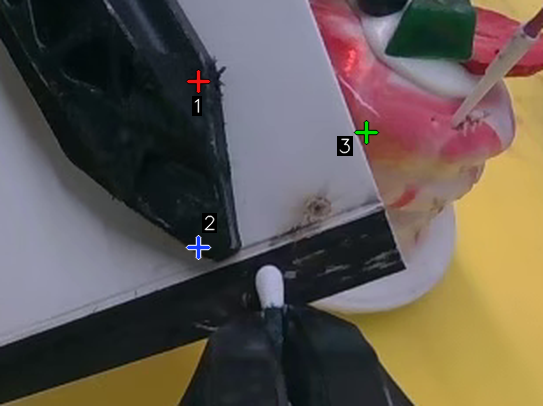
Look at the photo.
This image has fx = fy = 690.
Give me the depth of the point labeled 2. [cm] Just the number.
11.3
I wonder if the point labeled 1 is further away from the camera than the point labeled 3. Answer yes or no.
No.
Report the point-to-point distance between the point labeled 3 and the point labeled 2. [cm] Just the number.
9.3
